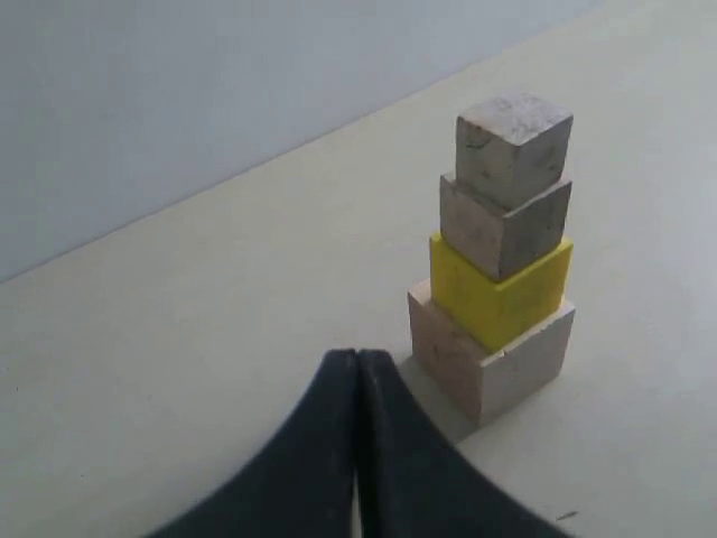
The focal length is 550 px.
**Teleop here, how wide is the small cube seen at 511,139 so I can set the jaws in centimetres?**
Roughly 5.3 centimeters.

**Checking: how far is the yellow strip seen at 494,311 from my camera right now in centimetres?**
Roughly 31.7 centimeters.

